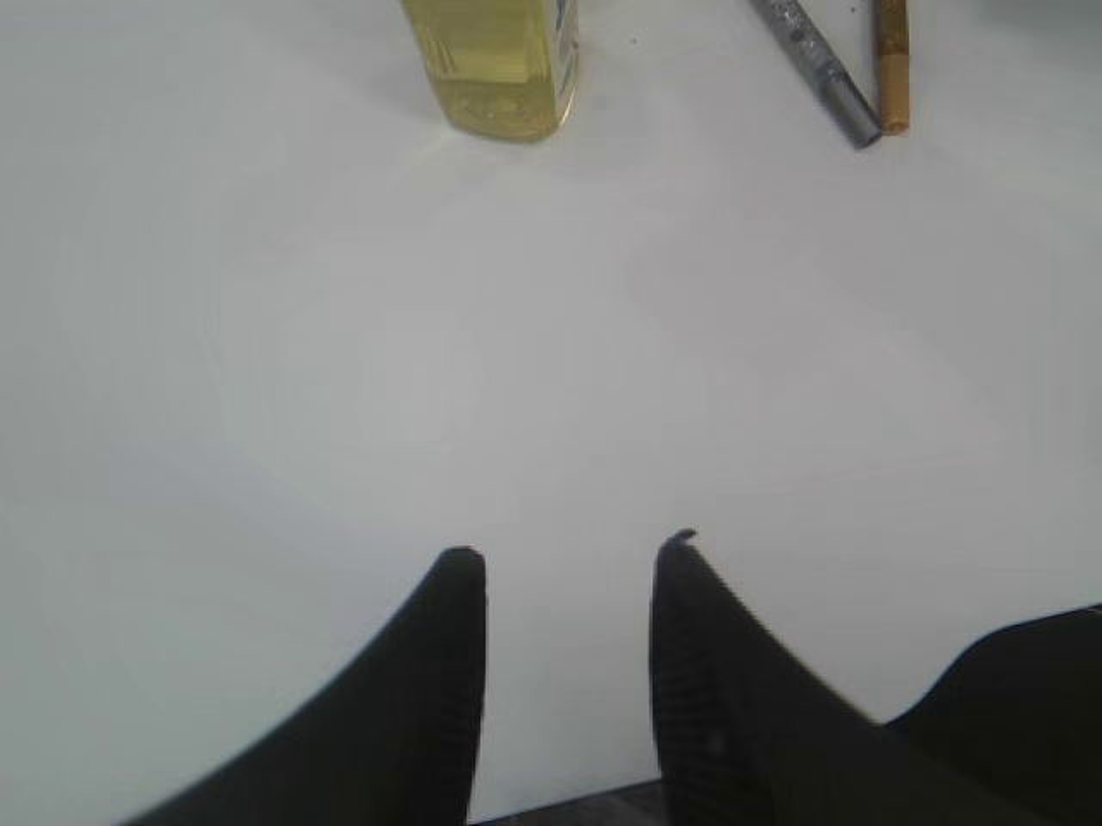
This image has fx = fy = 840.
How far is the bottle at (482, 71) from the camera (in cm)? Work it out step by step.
Actual size ≈ 6.7 cm
Endpoints: (426, 71), (577, 71)
Size in pixels = 577 - 426 = 151 px
Distance from the camera = focal length · actual size / size in pixels = 840 · 6.7 / 151 = 37.3 cm
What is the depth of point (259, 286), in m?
0.384
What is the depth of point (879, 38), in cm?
38.5
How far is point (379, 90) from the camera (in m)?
0.400
